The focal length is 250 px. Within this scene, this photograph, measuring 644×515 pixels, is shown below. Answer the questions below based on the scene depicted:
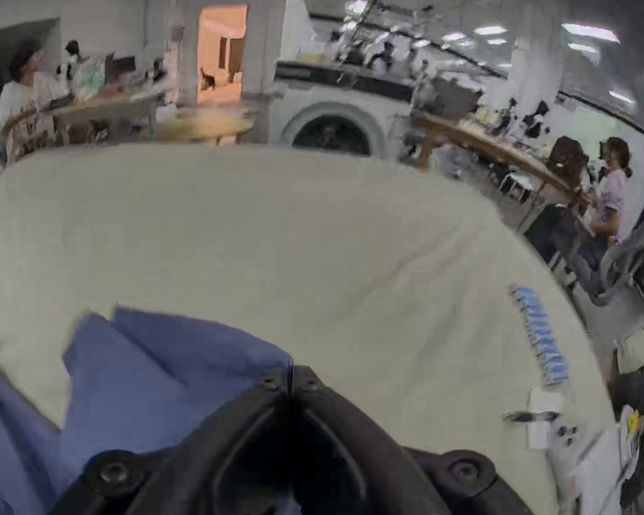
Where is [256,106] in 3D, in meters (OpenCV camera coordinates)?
(-1.202, -2.970, 4.252)

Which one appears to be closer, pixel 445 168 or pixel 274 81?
pixel 274 81

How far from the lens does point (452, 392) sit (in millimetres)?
230

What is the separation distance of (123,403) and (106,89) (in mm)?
1336

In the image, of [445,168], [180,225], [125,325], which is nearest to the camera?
[125,325]

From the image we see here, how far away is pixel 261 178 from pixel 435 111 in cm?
94.6

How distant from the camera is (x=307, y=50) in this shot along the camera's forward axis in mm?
5525

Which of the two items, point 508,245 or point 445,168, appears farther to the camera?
point 445,168

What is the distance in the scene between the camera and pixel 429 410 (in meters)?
0.21

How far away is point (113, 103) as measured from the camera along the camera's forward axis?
1.978ft

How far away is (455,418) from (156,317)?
32.8 centimetres

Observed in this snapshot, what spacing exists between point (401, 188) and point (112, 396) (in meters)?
0.68

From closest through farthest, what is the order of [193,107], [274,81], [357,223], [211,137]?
[357,223] → [274,81] → [211,137] → [193,107]

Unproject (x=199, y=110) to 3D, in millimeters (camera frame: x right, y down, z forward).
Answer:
(-2114, -2663, 3643)

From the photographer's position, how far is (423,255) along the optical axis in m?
0.41

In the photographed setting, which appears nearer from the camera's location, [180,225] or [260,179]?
[180,225]

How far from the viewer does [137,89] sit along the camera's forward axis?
770 millimetres

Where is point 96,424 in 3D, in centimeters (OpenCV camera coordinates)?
(-16.8, 13.1, 10.9)

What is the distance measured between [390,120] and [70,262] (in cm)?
111.6

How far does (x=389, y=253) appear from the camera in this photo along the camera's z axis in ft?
1.29

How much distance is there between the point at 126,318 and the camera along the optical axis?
7.85 inches

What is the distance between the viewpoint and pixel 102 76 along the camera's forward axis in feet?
2.00

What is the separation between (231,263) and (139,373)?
0.18 metres
